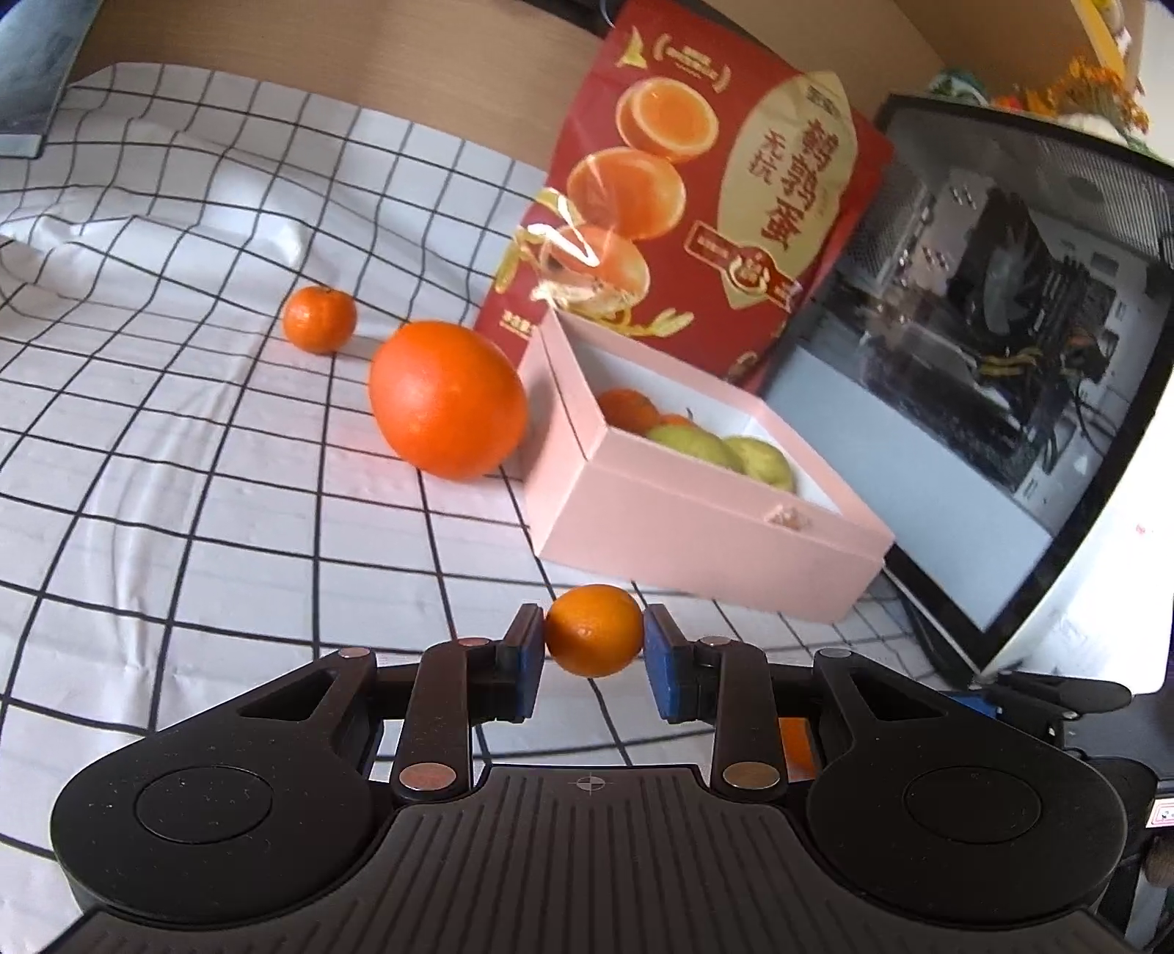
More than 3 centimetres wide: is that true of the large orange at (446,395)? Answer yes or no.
Yes.
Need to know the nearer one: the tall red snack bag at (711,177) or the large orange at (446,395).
The large orange.
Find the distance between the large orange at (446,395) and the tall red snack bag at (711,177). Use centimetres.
About 29.0 centimetres.
